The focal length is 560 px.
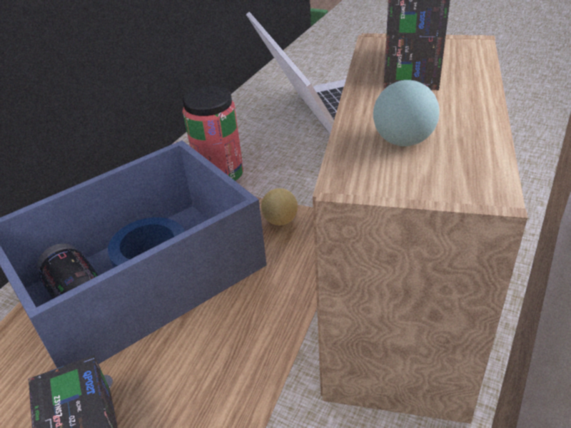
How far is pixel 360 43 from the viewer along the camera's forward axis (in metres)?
0.680

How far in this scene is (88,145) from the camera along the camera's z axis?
1245 mm

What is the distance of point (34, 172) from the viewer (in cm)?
113.1

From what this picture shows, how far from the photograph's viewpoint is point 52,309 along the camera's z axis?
1.976 ft

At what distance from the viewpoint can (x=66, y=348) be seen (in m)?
0.640

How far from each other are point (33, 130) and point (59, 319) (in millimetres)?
616

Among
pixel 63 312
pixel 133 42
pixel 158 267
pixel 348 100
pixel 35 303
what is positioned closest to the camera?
pixel 348 100

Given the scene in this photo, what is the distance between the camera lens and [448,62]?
62.5 cm

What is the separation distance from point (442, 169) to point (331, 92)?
734 mm

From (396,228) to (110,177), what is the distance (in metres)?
0.486

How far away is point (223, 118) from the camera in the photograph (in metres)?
0.874

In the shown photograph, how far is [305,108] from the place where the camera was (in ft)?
3.767

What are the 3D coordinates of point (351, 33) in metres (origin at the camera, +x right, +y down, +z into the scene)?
(0.170, -0.465, 1.438)

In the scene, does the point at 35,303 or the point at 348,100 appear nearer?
the point at 348,100

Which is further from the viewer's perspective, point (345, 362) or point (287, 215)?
point (287, 215)

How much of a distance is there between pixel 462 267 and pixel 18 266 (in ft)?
1.964

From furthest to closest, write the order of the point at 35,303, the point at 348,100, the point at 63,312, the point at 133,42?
1. the point at 133,42
2. the point at 35,303
3. the point at 63,312
4. the point at 348,100

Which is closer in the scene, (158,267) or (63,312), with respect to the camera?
(63,312)

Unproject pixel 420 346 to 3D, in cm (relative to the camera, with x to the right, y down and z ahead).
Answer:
(12.9, 12.6, 53.2)

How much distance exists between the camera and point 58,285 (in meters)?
0.708

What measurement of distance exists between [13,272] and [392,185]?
45.4 cm

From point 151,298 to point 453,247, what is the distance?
0.392m

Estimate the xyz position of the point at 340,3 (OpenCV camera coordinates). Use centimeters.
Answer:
(16.1, -61.2, 161.9)
